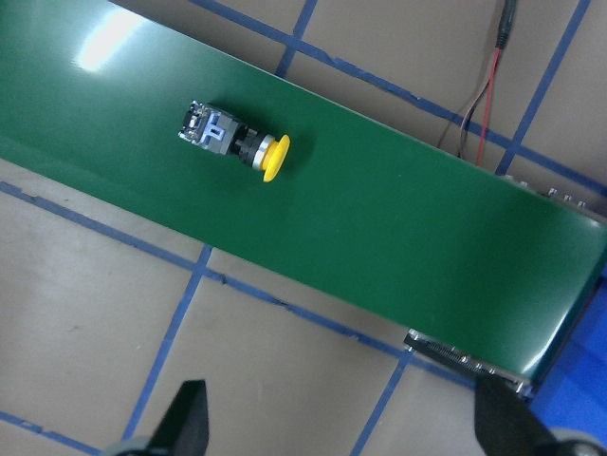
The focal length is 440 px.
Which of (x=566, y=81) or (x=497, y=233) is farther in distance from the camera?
(x=566, y=81)

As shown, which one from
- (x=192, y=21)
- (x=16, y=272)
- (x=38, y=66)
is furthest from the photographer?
(x=16, y=272)

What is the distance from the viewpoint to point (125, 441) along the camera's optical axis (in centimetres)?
48.6

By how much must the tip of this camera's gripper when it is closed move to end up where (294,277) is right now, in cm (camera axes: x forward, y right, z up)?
(21.5, -2.1, 1.5)

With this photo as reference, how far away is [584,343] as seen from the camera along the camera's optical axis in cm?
44.0

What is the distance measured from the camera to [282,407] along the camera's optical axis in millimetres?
479

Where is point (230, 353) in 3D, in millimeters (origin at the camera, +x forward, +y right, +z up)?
(468, -79, -133)

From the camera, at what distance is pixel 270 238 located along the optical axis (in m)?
0.370

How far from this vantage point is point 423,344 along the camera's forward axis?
0.420 metres

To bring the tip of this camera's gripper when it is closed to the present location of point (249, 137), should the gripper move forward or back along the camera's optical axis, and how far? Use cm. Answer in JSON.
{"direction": "forward", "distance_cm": 17.2}

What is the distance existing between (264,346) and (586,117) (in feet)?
1.293

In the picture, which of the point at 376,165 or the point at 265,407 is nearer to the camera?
the point at 376,165

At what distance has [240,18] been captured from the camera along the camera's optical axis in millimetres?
407

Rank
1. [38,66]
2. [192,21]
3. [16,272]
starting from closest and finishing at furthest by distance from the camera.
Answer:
[38,66]
[192,21]
[16,272]

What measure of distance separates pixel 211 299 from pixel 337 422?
19.3 cm

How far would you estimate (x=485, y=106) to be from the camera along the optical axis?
42.2 centimetres

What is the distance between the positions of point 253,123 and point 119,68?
0.369 feet

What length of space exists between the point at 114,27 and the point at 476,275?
13.99 inches

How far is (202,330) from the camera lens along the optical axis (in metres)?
0.463

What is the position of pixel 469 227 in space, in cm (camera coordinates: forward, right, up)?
(37.0, 13.8, 0.1)

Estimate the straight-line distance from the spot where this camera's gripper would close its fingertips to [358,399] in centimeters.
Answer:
34.6

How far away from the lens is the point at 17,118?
352 millimetres

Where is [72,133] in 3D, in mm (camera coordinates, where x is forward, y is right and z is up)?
(354, -187, 76)

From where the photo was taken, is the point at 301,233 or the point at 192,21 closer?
the point at 301,233

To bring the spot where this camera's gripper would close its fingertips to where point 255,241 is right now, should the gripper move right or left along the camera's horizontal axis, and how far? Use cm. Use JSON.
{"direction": "left", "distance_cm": 5.4}

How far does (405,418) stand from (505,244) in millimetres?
231

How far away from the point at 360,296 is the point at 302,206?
0.093 meters
